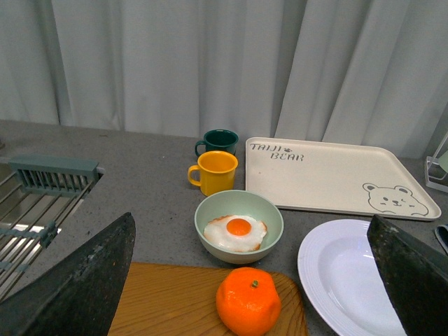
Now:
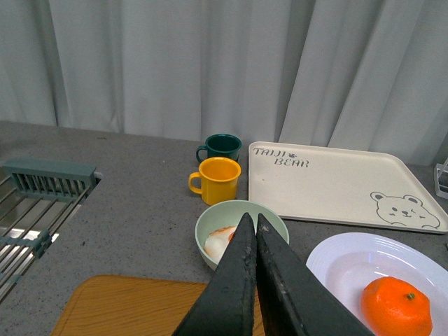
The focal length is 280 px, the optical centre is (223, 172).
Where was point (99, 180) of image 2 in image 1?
[101, 175]
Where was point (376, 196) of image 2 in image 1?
[368, 187]
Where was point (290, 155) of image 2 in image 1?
[285, 149]
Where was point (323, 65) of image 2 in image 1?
[316, 62]
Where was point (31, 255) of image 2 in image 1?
[38, 245]
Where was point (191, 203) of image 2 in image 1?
[190, 195]
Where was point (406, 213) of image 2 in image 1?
[396, 202]
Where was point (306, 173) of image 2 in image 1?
[301, 166]
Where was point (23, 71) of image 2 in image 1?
[26, 72]
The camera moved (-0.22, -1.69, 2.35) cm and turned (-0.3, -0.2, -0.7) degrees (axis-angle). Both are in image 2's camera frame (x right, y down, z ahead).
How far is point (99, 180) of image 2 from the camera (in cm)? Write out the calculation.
Match in image 1: (101, 175)
Lens distortion: small
Corrected for the turn = (101, 175) rotated by (0.3, 0.2, 0.7) degrees = (102, 172)
Shift in y = 172 - 180 = -8 px, too small to triangulate
Estimated depth ≈ 60.9 cm
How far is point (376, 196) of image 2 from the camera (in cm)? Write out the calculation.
Match in image 1: (368, 187)
Lens distortion: small
Corrected for the turn = (368, 187) rotated by (0.3, 0.2, 0.7) degrees = (369, 187)
Shift in y = 187 - 196 = -9 px, too small to triangulate
Estimated depth ≈ 57.9 cm
